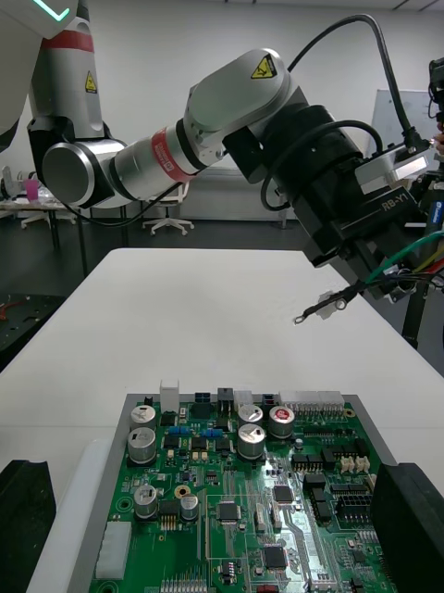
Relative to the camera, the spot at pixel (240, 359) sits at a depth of sixty-three centimetres.
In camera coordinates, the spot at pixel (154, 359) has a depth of sixty-two centimetres.
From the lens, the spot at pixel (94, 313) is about seventy-eight centimetres away.
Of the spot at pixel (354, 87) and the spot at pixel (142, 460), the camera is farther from the spot at pixel (354, 87).
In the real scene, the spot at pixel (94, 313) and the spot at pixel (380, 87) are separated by five hundred fifty-seven centimetres, point to point.
